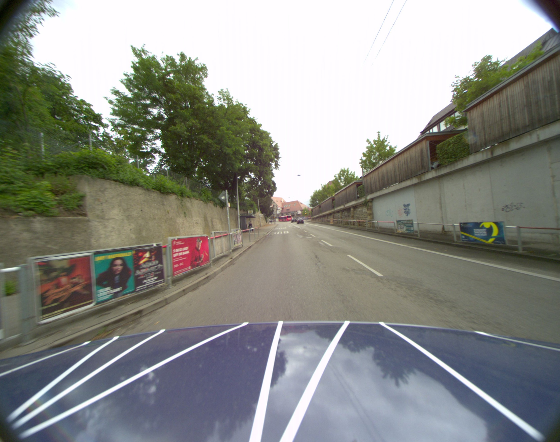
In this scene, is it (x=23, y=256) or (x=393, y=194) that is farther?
(x=393, y=194)

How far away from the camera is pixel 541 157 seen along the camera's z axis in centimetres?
738

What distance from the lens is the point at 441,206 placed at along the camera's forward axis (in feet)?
40.4

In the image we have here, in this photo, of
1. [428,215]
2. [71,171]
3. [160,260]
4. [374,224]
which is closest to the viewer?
[160,260]

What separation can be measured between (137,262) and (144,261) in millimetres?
123

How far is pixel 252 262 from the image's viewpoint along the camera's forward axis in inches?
319

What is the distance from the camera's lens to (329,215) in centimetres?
4170

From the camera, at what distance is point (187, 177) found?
18421 millimetres

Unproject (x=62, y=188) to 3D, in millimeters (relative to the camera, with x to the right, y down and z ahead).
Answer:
(-7033, -1125, 6331)

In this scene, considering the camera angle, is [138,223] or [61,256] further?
[138,223]

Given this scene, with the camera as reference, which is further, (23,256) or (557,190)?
(557,190)

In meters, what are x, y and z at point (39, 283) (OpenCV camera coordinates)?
(-3.19, 0.79, 2.60)

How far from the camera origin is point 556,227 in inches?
282

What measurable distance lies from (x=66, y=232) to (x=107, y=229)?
1341 mm

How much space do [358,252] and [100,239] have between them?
10059mm

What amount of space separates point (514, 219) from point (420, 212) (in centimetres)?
588

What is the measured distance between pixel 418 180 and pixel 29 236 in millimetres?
18523

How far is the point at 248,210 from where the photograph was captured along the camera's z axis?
3675 centimetres

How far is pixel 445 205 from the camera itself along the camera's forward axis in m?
12.0

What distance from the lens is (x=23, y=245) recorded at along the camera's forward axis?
4877 mm

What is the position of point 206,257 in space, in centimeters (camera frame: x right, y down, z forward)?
(-233, 106, 614)

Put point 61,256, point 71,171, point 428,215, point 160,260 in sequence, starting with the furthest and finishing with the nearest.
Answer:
point 428,215, point 71,171, point 61,256, point 160,260

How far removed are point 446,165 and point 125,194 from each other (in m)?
16.9
